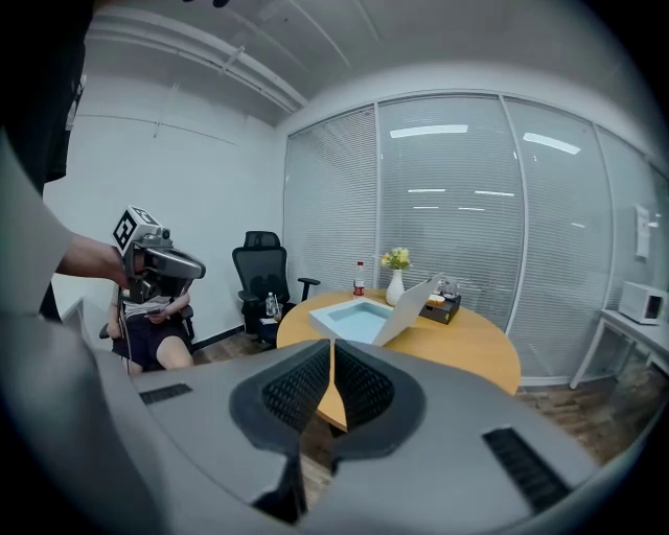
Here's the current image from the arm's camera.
pixel [301, 233] depth (m)	1.61
measured depth of pixel [388, 161] (m)	1.09
the box at [358, 320] z-depth (m)	0.66
